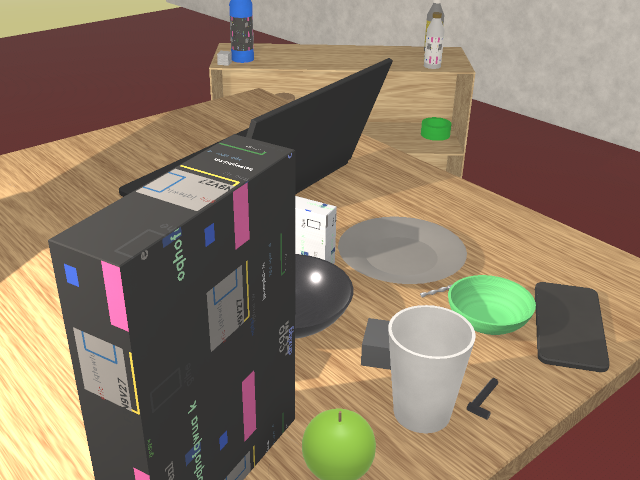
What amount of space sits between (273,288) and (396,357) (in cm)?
14.2

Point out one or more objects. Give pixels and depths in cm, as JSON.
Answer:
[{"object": "cup", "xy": [423, 375], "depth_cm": 66.4}, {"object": "plate", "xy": [402, 250], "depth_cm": 98.6}]

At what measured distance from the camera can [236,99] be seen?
1.464 metres

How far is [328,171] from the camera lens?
1174 millimetres

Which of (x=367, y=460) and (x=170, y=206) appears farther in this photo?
(x=367, y=460)

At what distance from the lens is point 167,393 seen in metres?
0.514

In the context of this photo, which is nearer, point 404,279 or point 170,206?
point 170,206

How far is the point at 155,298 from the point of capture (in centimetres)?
47.2

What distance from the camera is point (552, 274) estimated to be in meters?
0.950

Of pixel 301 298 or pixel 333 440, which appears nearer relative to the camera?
pixel 333 440

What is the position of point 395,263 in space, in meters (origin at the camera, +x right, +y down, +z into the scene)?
(0.096, 0.030, 0.958)

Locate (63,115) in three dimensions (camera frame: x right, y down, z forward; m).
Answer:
(-1.254, -0.608, 3.669)

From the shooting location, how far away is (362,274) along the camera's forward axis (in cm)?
94.2

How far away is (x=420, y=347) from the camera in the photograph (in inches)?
28.82

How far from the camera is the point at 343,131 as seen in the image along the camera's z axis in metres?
1.117

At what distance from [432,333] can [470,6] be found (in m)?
3.369

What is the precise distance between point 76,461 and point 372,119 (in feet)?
7.645

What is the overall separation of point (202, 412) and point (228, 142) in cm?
20.8
